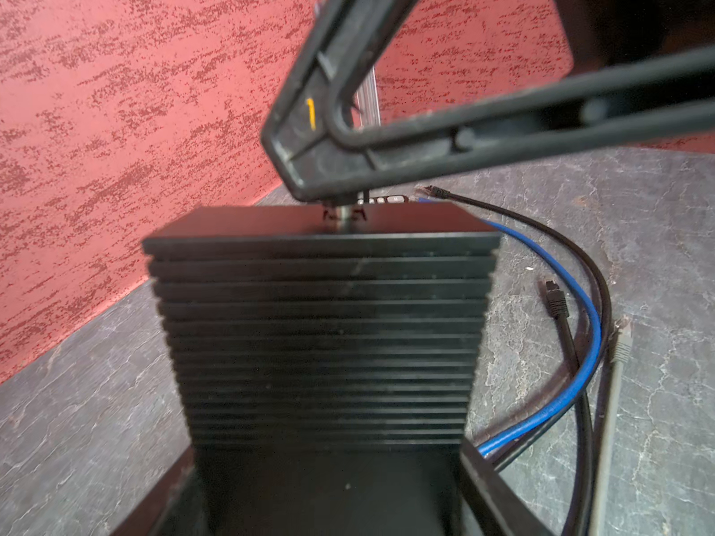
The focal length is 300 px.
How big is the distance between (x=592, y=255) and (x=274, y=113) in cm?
37.2

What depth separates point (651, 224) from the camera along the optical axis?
346 millimetres

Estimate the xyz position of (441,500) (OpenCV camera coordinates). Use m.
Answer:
(0.021, 0.054, 0.079)

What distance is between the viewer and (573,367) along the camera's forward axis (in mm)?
250

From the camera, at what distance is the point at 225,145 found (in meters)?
0.492

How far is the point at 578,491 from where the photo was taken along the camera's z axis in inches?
7.90

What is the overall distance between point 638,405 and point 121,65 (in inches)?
23.94

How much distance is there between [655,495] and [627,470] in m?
0.014

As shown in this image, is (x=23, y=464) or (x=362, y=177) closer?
(x=362, y=177)

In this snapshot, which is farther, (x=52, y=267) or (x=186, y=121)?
(x=186, y=121)

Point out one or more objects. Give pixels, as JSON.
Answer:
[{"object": "ribbed black switch", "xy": [319, 334]}]

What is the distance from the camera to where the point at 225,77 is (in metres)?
0.459

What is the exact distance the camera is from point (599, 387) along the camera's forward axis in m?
0.242

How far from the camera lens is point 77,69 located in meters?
0.324

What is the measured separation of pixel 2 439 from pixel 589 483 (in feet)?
1.715

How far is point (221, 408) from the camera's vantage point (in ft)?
0.228

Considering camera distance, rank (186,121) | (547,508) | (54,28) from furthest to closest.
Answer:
(186,121) → (54,28) → (547,508)

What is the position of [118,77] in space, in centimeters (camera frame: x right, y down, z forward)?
(-30.8, -23.0, 35.6)
